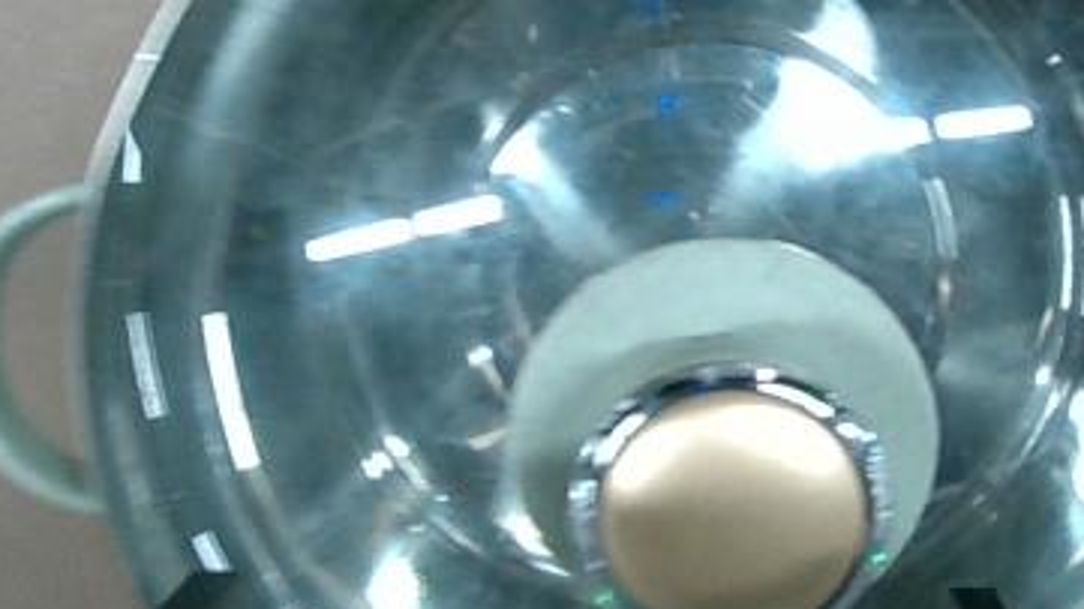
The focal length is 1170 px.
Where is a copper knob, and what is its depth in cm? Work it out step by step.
Location: (737, 511)
Edges: (599, 517), (869, 517)
Apparent size = 869 - 599 = 270 px
True size ≈ 3.5 cm
Depth = focal length · true size / apparent size = 1170 · 3.5 / 270 = 15.2 cm
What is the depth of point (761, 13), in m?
0.216
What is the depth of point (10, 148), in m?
0.345
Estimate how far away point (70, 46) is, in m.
0.340
